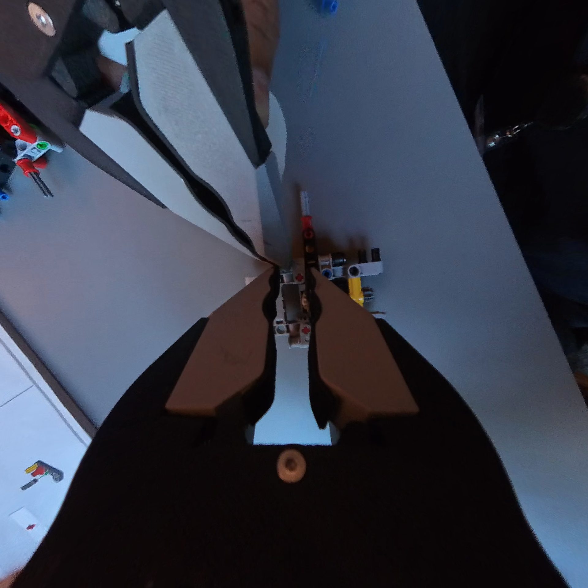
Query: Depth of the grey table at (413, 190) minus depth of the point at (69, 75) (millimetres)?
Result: 85mm.
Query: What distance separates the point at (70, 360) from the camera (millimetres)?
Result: 181mm.
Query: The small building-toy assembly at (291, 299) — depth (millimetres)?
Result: 156mm.
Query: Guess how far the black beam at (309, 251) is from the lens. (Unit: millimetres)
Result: 149mm.
